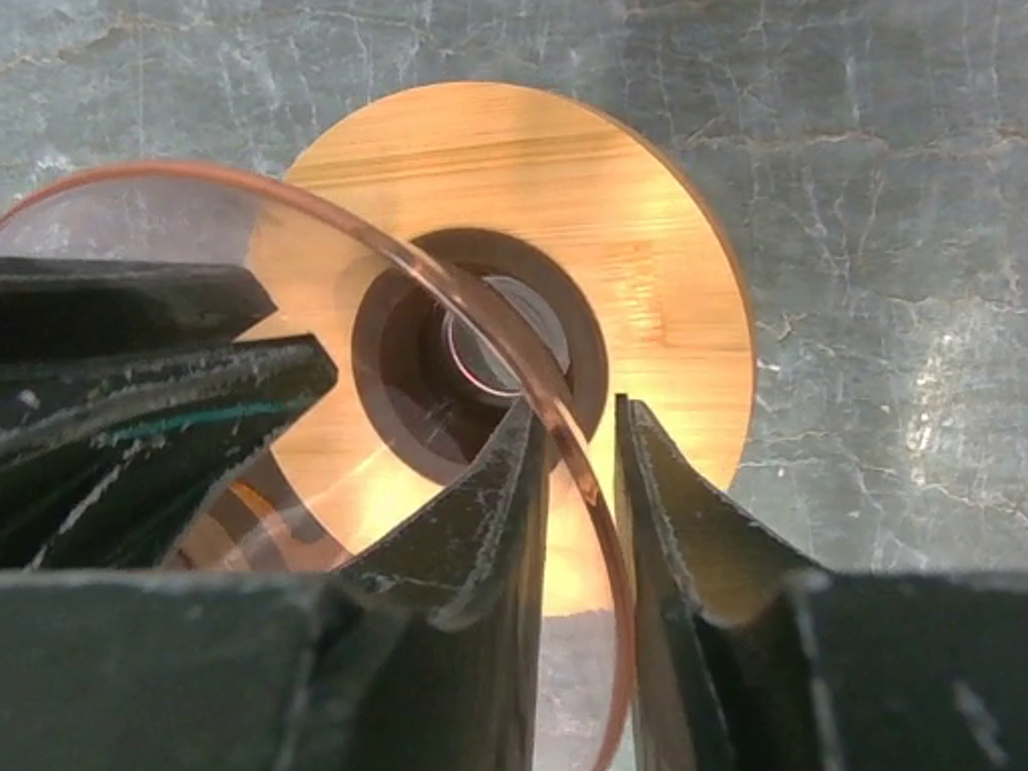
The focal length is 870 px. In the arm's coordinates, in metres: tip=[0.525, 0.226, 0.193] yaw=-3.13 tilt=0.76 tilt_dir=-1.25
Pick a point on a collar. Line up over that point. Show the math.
Collar: pixel (629, 193)
Where the gripper would land: (623, 377)
Gap right in the picture: about 0.002 m
Gap up in the picture: about 0.037 m
Picture right, in the arm's axes = (cos(yaw), sin(yaw)) = (cos(-3.13), sin(-3.13)) = (-1.000, -0.012)
Picture up, in the arm's axes = (-sin(yaw), cos(yaw)) = (0.012, -1.000)
Move = gap right * picture right + gap up * picture up = 0.002 * (-1.000, -0.012) + 0.037 * (0.012, -1.000) = (-0.002, -0.037) m
Target = tip + move = (0.525, 0.226) + (-0.002, -0.037) = (0.523, 0.189) m
Distance to move = sqrt((-0.002)^2 + (-0.037)^2) = 0.037 m
Lined up to begin with (within 0.02 m)? 0.037 >= 0.02, so no
